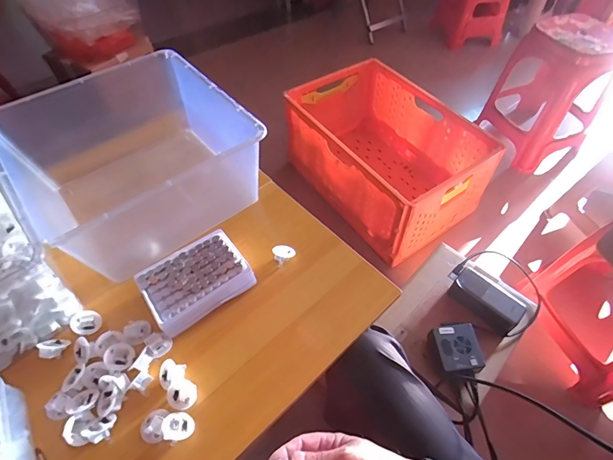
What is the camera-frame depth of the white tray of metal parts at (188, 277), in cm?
49.3
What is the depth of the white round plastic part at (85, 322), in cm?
46.2
